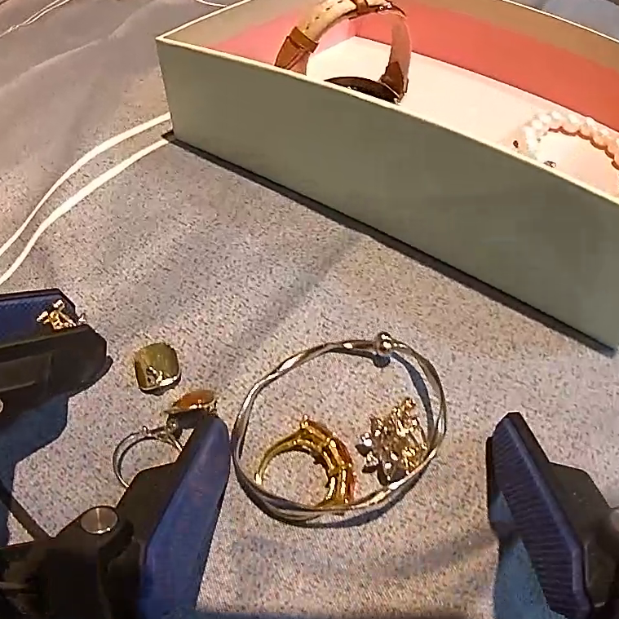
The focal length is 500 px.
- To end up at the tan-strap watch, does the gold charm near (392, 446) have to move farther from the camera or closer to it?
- Farther
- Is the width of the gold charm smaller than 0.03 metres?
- Yep
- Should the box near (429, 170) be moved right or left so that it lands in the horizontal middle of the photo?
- Left
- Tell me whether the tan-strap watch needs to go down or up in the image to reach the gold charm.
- Down
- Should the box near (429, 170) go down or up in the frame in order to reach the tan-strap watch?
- Up
